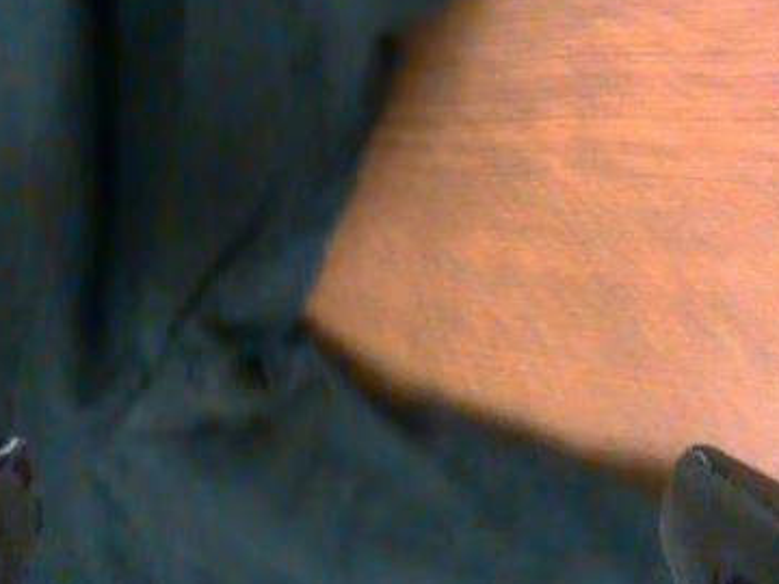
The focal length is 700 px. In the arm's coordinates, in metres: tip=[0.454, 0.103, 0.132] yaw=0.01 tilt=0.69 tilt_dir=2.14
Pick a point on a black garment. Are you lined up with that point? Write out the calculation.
Black garment: at (14, 191)
Going straight down, the gripper lands at: (532, 392)
Error right in the picture ~ -0.222 m
Error up in the picture ~ 0.079 m
Picture right, in the arm's axes = (cos(yaw), sin(yaw)) = (cos(0.01), sin(0.01)) = (1.000, 0.010)
Picture up, in the arm's axes = (-sin(yaw), cos(yaw)) = (-0.010, 1.000)
Move = error right * picture right + error up * picture up = -0.222 * (1.000, 0.010) + 0.079 * (-0.010, 1.000) = (-0.223, 0.077) m
Target = tip + move = (0.454, 0.103) + (-0.223, 0.077) = (0.231, 0.180) m
Length of the move = sqrt((-0.223)**2 + 0.077**2) = 0.236 m
Lined up (within 0.02 m)? 0.236 >= 0.02, so no
